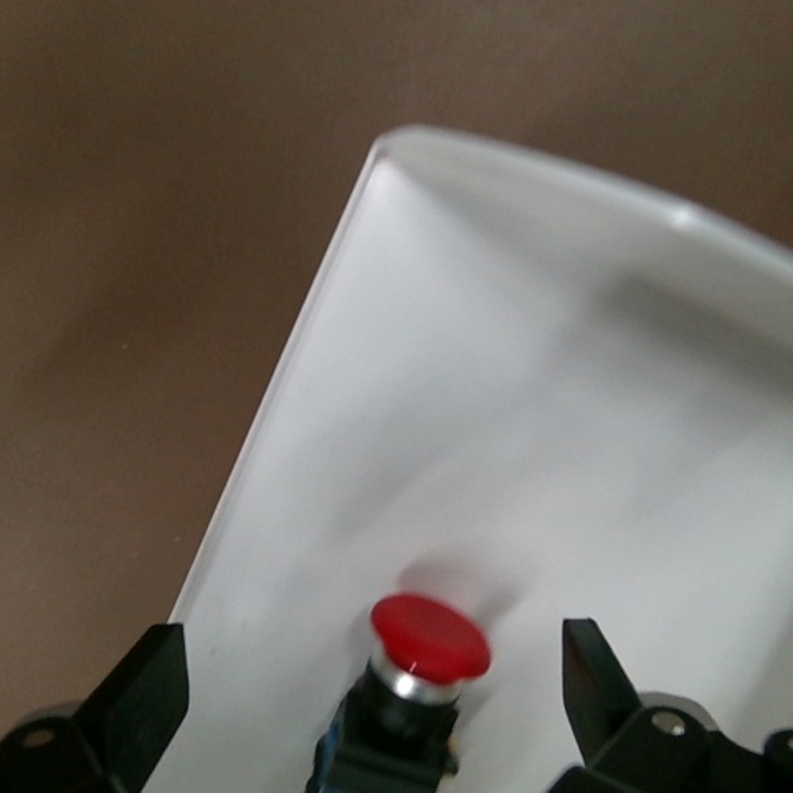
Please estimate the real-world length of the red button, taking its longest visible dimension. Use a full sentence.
The length of the red button is about 3.8cm.
